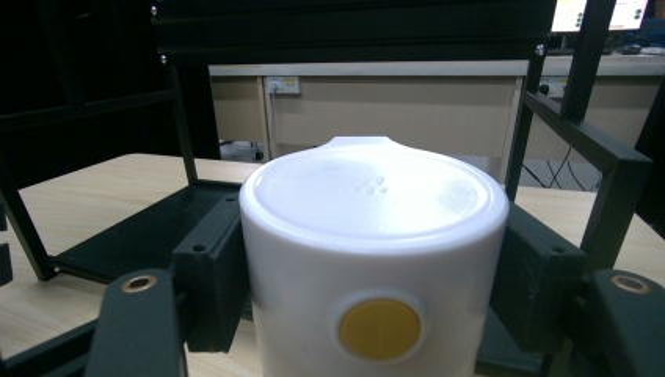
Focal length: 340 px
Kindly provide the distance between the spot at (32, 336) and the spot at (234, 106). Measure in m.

I'd say 1.609 m.

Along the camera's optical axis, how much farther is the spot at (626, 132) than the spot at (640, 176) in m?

About 1.119 m further away.

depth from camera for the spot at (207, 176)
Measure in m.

0.461 m from the camera.

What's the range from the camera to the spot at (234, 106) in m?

Roughly 1.706 m from the viewpoint.

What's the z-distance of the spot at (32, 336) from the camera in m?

The depth is 0.211 m.

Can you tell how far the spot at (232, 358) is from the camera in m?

Maybe 0.192 m.

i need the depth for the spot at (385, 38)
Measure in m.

Its depth is about 0.275 m.

